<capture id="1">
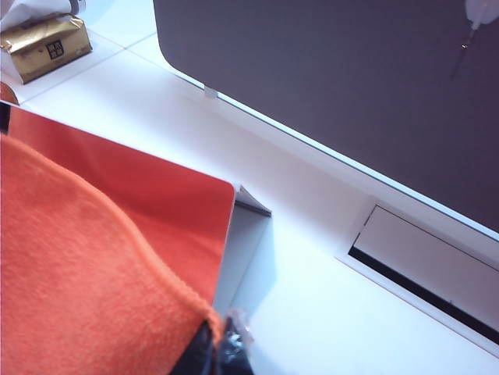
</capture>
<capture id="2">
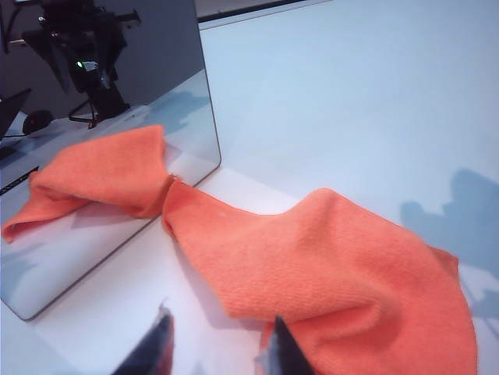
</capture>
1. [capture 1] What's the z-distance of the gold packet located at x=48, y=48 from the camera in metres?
Approximately 0.568 meters.
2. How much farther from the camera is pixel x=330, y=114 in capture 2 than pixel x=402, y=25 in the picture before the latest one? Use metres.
0.069 meters.
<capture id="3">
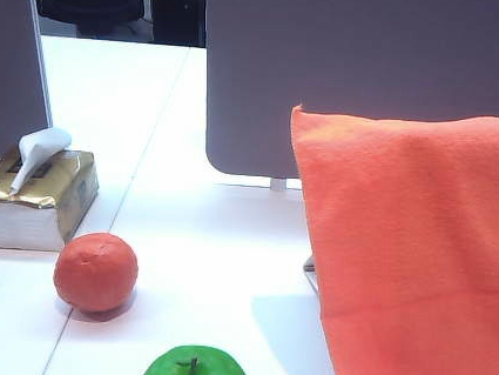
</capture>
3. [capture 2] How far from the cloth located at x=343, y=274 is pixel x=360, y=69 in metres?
Approximately 0.352 meters.
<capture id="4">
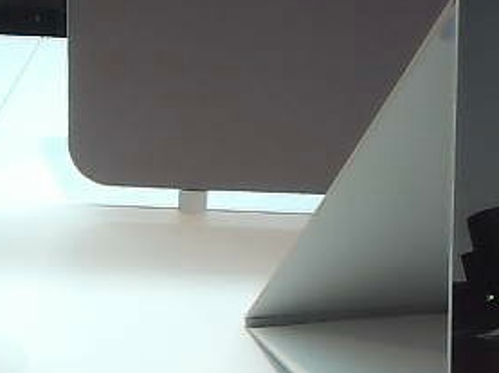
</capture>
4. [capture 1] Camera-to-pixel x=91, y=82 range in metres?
Approximately 0.590 meters.
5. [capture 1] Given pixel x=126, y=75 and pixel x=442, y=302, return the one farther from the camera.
Pixel x=126, y=75.
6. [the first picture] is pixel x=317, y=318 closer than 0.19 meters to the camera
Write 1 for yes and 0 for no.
0
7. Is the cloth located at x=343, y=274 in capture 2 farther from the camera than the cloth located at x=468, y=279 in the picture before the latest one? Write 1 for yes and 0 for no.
0
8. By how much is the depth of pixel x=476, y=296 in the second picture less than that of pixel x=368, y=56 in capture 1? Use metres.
0.089 meters.
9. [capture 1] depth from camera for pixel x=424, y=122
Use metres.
Approximately 0.405 meters.
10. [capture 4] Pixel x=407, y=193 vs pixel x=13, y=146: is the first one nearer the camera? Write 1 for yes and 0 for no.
1
